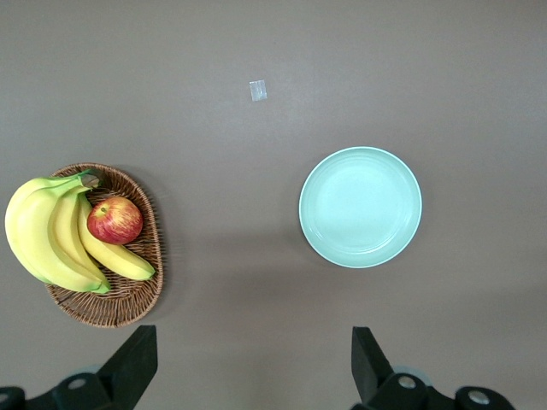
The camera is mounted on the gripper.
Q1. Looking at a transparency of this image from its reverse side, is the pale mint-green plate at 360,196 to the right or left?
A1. Left

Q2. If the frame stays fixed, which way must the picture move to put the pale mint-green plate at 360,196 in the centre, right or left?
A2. Left

